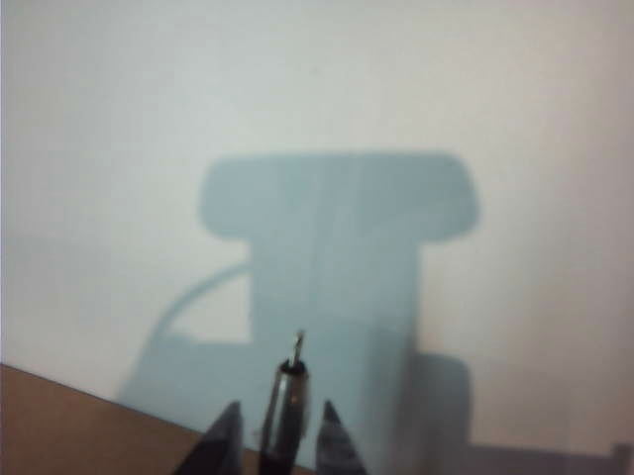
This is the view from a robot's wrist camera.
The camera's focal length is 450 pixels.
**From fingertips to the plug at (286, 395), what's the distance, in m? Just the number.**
0.007

